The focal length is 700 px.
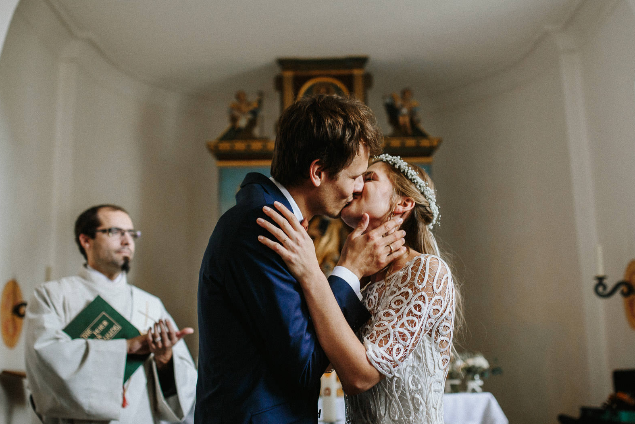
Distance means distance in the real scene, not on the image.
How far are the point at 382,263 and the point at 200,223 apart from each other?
6370 mm

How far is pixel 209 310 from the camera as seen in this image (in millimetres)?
2000

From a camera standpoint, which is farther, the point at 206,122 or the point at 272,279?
the point at 206,122

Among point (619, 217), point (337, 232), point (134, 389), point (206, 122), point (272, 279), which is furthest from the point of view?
point (206, 122)

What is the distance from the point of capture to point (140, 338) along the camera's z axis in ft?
12.1

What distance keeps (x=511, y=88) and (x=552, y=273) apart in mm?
2136

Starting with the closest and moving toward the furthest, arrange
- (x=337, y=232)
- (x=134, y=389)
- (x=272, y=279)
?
(x=272, y=279) → (x=134, y=389) → (x=337, y=232)

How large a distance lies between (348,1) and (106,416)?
4.34 m

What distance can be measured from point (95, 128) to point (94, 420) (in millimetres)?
4183

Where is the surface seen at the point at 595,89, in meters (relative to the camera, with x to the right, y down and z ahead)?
(2.52, -1.11, 6.27)

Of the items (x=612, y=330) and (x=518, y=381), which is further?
(x=518, y=381)

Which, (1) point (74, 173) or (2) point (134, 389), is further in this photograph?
(1) point (74, 173)

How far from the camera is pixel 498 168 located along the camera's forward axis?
307 inches

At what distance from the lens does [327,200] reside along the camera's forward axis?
213 centimetres

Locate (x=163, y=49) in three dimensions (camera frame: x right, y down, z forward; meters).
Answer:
(-1.60, -1.69, 7.35)

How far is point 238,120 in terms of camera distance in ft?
24.8

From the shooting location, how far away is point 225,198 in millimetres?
7508

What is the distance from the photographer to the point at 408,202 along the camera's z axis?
266 cm

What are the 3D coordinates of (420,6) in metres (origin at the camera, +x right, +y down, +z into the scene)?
(0.97, -1.92, 6.54)

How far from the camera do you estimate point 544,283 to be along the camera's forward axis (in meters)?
7.09

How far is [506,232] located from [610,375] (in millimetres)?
1987

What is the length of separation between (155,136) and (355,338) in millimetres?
6534

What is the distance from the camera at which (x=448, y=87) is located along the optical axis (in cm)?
846
